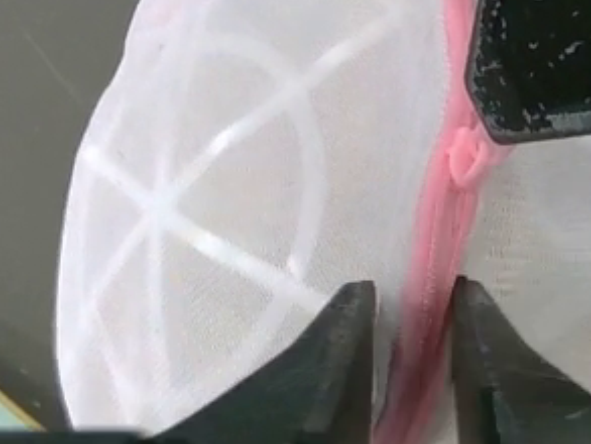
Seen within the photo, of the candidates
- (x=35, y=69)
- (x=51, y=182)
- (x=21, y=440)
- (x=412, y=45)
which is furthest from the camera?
(x=35, y=69)

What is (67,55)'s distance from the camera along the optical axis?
1.351 feet

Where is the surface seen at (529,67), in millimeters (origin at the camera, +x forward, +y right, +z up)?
(103, 32, 21)

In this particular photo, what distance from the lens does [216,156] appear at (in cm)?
18.3

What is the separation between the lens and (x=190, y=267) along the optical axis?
0.596ft

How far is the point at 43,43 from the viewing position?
1.385 ft

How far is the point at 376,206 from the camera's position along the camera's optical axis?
154mm

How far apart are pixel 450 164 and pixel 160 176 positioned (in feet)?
0.279

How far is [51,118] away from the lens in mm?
396

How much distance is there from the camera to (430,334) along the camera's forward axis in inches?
5.39

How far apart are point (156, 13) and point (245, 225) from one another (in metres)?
0.074

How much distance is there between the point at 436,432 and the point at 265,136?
74 mm

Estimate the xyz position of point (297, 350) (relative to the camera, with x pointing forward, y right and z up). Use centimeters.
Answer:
(10.8, 0.1, -1.7)

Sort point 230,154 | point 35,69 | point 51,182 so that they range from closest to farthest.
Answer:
point 230,154, point 51,182, point 35,69

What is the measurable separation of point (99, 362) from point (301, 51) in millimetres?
90

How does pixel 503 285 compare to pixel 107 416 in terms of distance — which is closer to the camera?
pixel 503 285

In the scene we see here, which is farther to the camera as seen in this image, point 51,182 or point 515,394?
point 51,182

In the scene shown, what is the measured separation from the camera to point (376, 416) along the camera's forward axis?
5.45 inches

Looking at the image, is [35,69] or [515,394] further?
[35,69]

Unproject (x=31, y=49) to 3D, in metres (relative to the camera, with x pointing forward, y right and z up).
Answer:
(0.423, -0.134, 0.089)

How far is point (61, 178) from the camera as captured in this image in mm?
376

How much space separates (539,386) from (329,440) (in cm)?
2.8

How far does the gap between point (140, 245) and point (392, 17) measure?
81 mm
